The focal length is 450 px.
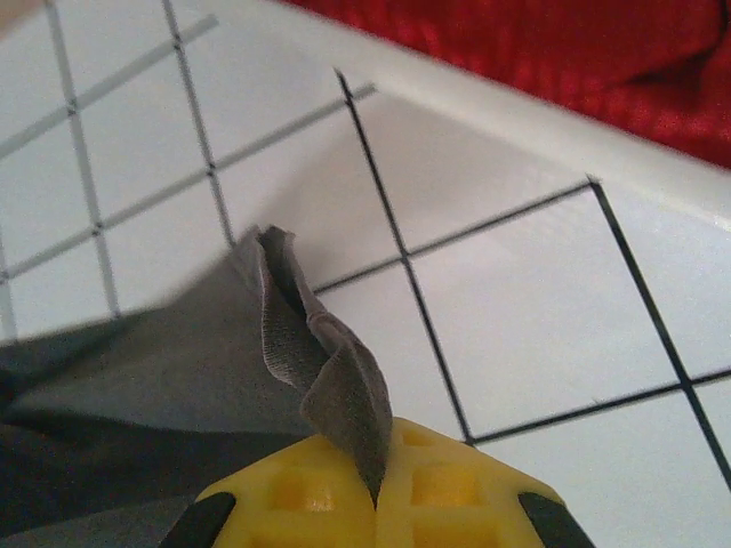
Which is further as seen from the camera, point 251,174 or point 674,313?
point 251,174

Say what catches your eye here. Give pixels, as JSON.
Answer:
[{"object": "thin grey hem", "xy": [326, 365]}]

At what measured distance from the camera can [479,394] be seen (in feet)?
0.737

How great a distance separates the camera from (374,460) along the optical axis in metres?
0.072

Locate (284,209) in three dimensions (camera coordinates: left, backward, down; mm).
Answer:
(48, -269, -41)

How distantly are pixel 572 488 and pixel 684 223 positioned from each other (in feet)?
0.433

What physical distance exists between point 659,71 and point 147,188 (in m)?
0.294

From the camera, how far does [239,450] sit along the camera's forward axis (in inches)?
9.93

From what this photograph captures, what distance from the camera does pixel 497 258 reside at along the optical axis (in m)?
0.228

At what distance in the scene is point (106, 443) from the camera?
0.281 meters

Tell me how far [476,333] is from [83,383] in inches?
9.84

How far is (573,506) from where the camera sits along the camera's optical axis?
0.207 m

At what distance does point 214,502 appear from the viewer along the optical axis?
0.061 meters

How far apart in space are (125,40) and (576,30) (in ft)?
1.001

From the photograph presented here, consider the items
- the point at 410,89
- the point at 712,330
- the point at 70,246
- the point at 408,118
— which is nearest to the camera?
the point at 410,89

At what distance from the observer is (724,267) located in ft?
0.646

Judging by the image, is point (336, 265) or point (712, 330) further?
point (336, 265)

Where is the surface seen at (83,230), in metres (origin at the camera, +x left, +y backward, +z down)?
(0.201, -0.320, -0.035)
